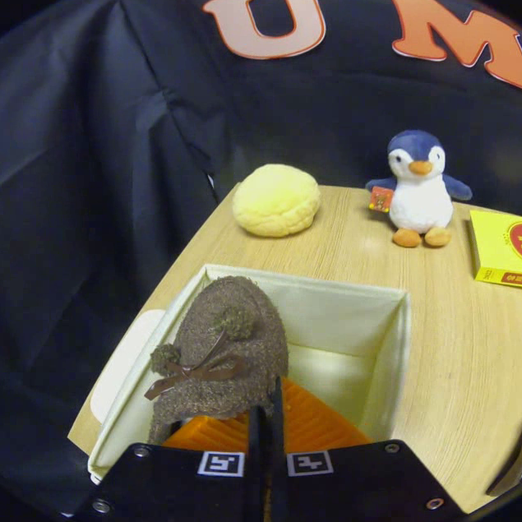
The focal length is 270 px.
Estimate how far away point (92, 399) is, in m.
0.312
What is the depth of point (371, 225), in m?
0.496
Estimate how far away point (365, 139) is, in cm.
56.3
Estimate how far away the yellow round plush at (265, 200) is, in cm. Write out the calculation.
Physical size ≈ 15.8 cm
Opposite edges: (233, 200), (321, 200)
Apparent size = 321 - 233 = 88 px
Depth = focal length × physical size / apparent size = 270 × 15.8 / 88 = 48.5 cm
